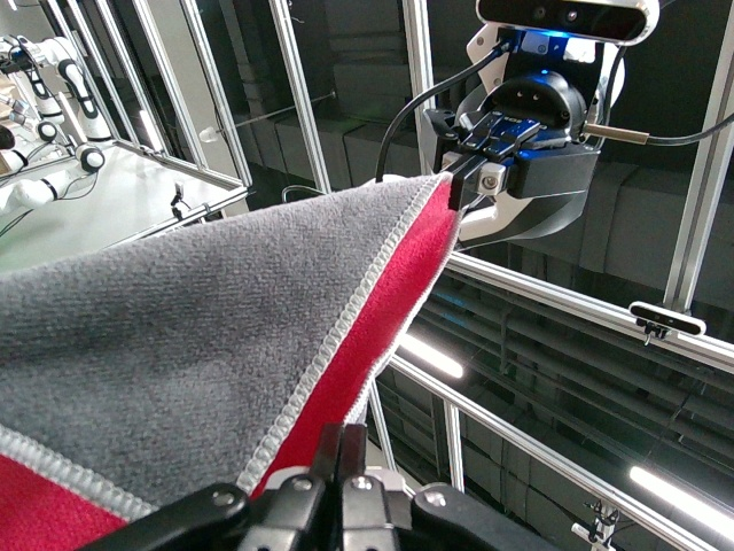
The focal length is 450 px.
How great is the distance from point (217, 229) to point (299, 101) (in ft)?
5.313

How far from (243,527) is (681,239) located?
0.929 m

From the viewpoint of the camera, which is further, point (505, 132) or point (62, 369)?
point (505, 132)

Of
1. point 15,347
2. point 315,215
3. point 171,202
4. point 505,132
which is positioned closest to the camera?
point 15,347

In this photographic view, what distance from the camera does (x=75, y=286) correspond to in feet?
0.485

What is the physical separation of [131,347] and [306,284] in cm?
6.6

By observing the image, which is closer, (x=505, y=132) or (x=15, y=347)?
(x=15, y=347)

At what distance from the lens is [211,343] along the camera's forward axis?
16.3 cm

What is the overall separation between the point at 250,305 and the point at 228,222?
37 mm

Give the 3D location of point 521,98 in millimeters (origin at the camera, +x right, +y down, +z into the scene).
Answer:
(106, -128, 311)

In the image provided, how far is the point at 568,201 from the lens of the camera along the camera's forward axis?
12.57 inches

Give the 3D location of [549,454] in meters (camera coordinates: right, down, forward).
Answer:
(0.553, 0.536, 1.363)

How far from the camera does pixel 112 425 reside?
140mm

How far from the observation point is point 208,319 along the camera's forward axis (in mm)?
164

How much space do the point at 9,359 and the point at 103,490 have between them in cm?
5.0

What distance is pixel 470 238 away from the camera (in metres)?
0.370

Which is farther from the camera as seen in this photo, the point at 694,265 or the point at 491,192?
the point at 694,265

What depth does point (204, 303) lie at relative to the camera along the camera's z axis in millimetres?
164

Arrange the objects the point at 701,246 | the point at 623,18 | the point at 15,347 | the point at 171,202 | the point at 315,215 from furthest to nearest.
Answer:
the point at 171,202, the point at 701,246, the point at 623,18, the point at 315,215, the point at 15,347

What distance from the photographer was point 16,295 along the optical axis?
14.0cm

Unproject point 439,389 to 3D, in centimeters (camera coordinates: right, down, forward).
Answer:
(25.8, 40.7, 165.7)

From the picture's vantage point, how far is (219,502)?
0.348 ft

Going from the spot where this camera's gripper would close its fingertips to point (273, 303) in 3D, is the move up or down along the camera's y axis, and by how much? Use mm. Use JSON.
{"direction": "up", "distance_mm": 53}

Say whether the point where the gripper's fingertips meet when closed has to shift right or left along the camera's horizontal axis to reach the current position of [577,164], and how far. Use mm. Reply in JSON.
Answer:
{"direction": "right", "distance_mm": 143}

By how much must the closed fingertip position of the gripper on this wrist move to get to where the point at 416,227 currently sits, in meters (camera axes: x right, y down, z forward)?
(0.032, -0.087, 0.042)

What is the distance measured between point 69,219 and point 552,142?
260.1cm

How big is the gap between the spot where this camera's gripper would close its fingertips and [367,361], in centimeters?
3.6
